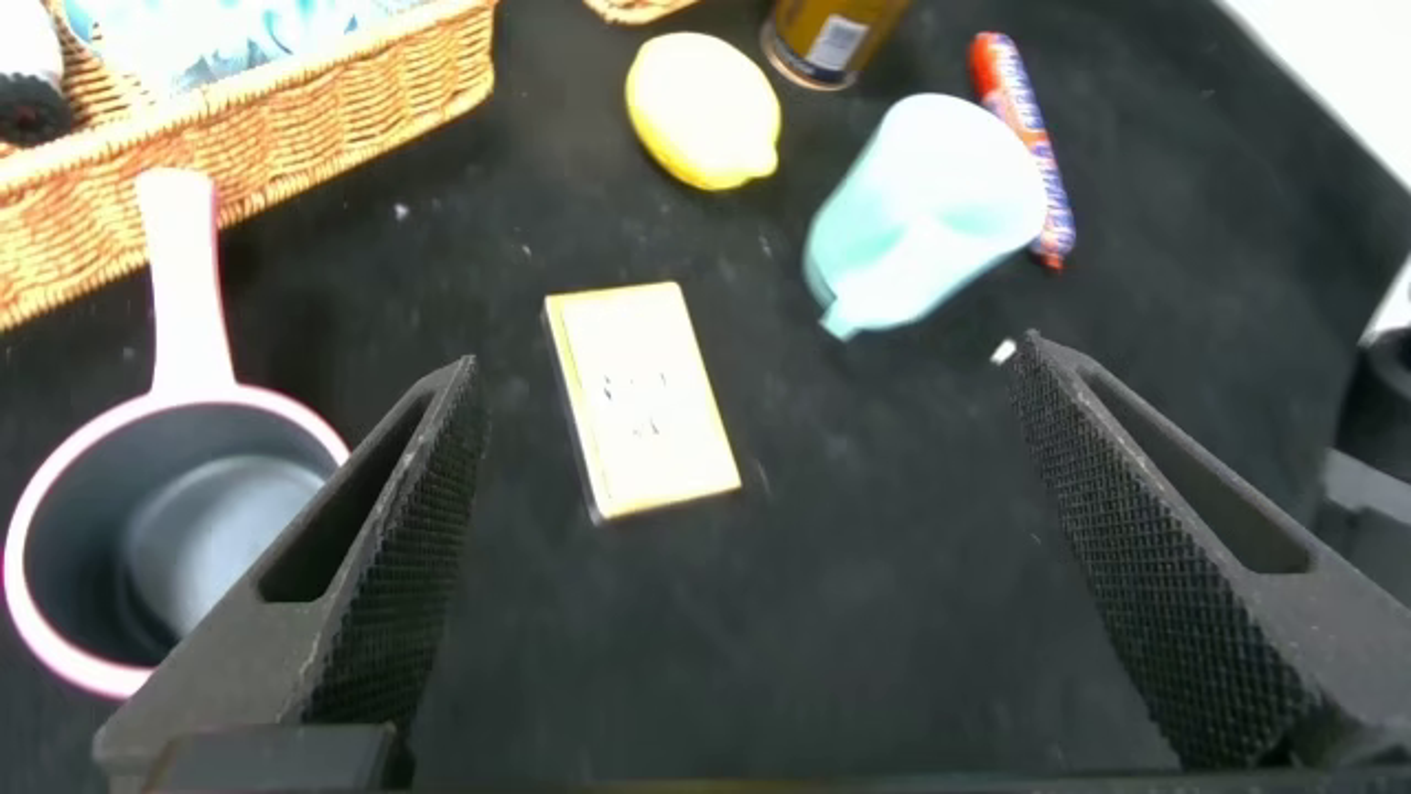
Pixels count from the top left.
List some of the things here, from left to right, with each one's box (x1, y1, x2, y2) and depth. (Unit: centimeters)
1. wicker basket: [0, 0, 496, 329], 23.6 cm
2. pink saucepan: [2, 170, 348, 699], 24.0 cm
3. yellow rectangular box: [545, 282, 741, 521], 29.9 cm
4. yellow lemon: [626, 33, 780, 190], 33.6 cm
5. light blue cup: [805, 95, 1047, 340], 34.5 cm
6. red blue snack wrapper: [970, 33, 1076, 271], 45.4 cm

